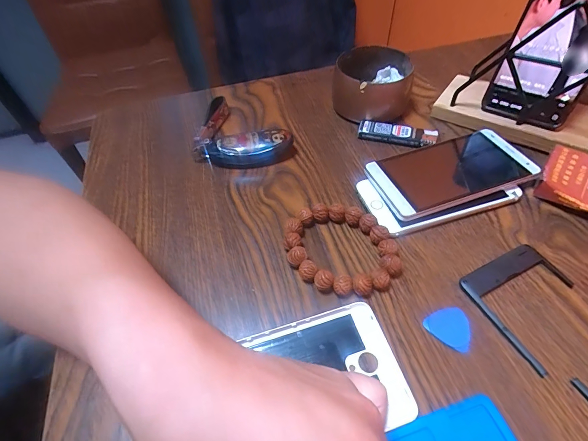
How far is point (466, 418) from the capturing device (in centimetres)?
19.1

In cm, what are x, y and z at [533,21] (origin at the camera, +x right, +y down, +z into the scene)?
(22.0, -18.3, 30.3)

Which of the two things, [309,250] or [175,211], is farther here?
[175,211]

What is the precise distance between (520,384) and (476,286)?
65mm

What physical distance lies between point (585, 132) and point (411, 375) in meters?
0.30

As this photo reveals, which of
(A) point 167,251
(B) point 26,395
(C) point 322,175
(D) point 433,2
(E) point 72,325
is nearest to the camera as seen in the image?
(E) point 72,325

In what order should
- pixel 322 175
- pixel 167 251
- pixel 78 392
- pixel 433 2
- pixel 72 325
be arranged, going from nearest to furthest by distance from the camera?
pixel 72 325
pixel 78 392
pixel 167 251
pixel 322 175
pixel 433 2

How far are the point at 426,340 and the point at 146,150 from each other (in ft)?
1.07

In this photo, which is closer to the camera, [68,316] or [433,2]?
[68,316]

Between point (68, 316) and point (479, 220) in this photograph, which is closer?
point (68, 316)

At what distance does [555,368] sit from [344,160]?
0.23 metres

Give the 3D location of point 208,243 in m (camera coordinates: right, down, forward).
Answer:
(-0.072, 0.019, 0.281)

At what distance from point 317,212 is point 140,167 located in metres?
0.20

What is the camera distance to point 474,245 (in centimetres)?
26.8

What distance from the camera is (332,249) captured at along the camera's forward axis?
0.888ft

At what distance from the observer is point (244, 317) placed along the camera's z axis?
0.24 metres

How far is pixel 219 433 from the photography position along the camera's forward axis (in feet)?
0.39

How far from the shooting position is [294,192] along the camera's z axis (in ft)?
1.02

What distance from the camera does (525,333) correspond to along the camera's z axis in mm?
223

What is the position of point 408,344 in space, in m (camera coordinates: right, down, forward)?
(0.077, 0.084, 0.223)

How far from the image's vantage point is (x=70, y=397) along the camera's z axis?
0.21 m

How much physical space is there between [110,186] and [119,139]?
0.258 feet

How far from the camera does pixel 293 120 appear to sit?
1.237ft
